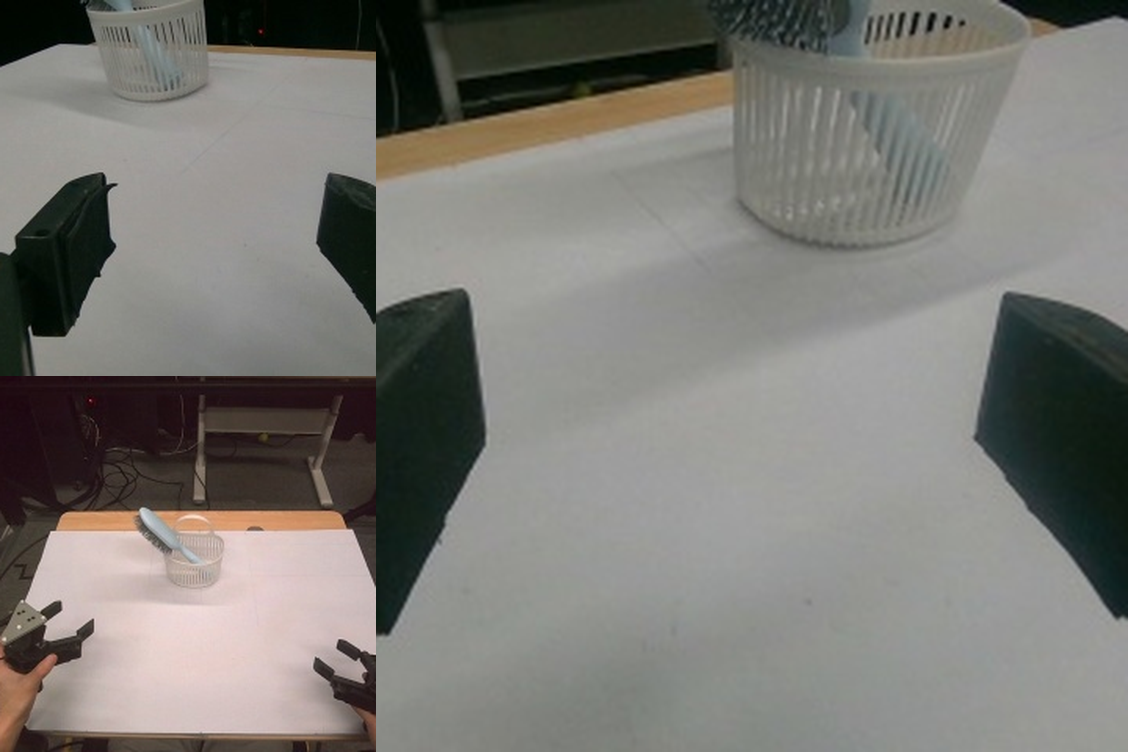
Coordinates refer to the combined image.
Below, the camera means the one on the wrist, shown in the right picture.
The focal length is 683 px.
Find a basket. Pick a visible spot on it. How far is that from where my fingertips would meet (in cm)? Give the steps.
Where the fingertips would meet: pixel (729, 346), depth ≈ 10.8 cm
Basket: pixel (872, 133), depth ≈ 29.6 cm
Ahead = object depth − fingertip depth = 29.6 − 10.8 = 18.8 cm
Right of the fingertips ≈ 7.1 cm
Down from the fingertips ≈ -10.2 cm
Straight-line distance = √(ahead² + right² + down²) = √(18.8² + 7.1² + (-10.2)²) = 22.5 cm
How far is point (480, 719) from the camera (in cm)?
17.9
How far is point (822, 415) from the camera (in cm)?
26.3
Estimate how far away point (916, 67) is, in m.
0.28
